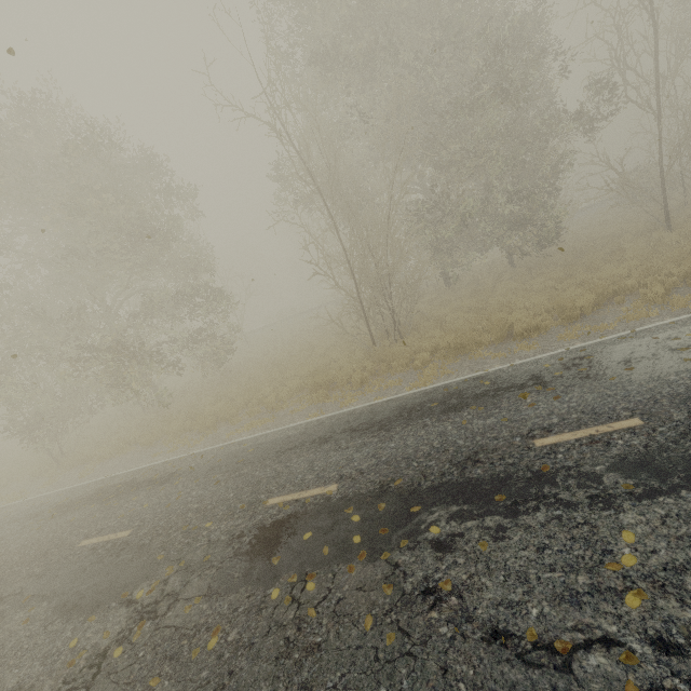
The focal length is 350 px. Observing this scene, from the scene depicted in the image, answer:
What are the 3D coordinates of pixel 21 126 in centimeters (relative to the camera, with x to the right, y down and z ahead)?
(-1409, -949, 1500)

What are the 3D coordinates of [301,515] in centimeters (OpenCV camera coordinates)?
(-76, 296, 602)

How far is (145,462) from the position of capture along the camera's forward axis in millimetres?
12547

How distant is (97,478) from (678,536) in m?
15.4

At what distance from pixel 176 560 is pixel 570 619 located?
599 cm

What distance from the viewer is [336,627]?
398 cm

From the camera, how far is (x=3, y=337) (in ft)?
53.8

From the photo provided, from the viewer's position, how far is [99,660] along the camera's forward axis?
15.7 feet

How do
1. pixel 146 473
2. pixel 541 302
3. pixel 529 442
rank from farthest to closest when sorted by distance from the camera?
pixel 541 302 → pixel 146 473 → pixel 529 442

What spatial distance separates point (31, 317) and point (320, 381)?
14.3 m

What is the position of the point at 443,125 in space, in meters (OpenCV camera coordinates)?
(4.25, -9.55, 15.02)

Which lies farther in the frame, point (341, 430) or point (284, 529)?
point (341, 430)

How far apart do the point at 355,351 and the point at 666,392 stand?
1157cm

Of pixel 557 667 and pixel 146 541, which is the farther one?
pixel 146 541

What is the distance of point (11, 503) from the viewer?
13336 mm

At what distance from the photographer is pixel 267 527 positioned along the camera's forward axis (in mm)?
6062

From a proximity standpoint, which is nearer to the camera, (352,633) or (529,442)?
(352,633)

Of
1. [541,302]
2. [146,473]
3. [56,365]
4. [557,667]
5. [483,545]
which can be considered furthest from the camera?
[56,365]

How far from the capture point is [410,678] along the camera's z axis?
10.8 ft

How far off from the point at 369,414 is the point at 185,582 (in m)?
5.14

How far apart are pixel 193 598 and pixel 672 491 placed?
6.50 m

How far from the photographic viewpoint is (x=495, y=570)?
12.8 ft

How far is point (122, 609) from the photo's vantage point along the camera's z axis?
550 centimetres
